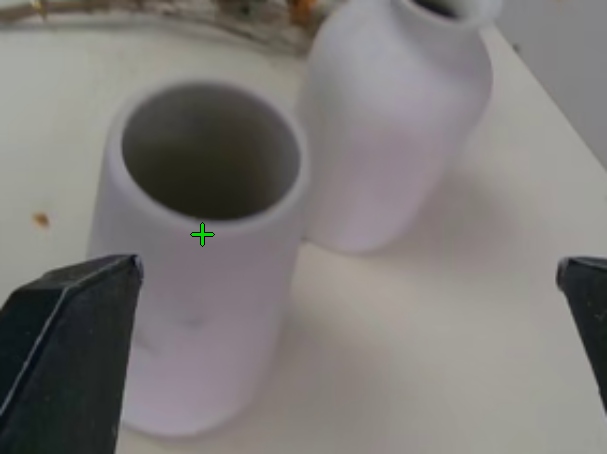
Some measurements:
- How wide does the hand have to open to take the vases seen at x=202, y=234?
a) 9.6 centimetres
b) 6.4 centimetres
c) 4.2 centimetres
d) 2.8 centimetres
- b
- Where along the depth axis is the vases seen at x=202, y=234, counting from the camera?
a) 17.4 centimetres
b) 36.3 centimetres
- a
